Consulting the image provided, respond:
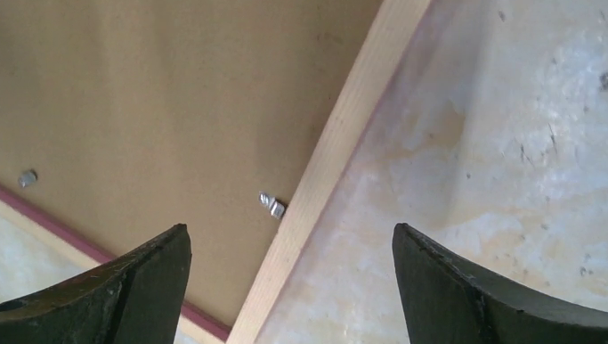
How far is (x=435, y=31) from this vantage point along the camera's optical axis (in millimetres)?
150

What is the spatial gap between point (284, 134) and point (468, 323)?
125 millimetres

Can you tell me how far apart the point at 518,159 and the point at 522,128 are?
13 millimetres

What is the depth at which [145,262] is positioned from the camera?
0.334 feet

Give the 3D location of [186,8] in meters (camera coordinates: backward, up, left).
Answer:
(-0.180, 0.076, 0.055)

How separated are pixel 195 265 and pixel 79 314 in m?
0.18

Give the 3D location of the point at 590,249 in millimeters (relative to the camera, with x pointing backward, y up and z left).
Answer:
(-164, -34, -123)

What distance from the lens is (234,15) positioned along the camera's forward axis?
0.17m

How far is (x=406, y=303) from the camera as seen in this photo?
0.424 ft

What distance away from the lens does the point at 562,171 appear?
0.16m

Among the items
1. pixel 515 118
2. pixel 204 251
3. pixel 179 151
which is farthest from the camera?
pixel 204 251

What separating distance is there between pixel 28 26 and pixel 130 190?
0.354 feet

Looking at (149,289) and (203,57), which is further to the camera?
(203,57)

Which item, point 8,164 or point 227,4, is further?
point 8,164

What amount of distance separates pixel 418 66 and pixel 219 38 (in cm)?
9.1

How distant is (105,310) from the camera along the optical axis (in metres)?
0.08

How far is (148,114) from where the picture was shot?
0.21 metres

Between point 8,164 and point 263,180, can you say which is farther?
point 8,164

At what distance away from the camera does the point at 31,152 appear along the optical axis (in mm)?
256

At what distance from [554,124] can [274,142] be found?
0.392 ft

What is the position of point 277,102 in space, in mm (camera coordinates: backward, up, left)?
(-182, 32, 13)

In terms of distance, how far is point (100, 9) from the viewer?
0.647 feet

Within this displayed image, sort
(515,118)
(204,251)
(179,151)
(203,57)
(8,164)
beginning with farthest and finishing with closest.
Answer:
(8,164)
(204,251)
(179,151)
(203,57)
(515,118)
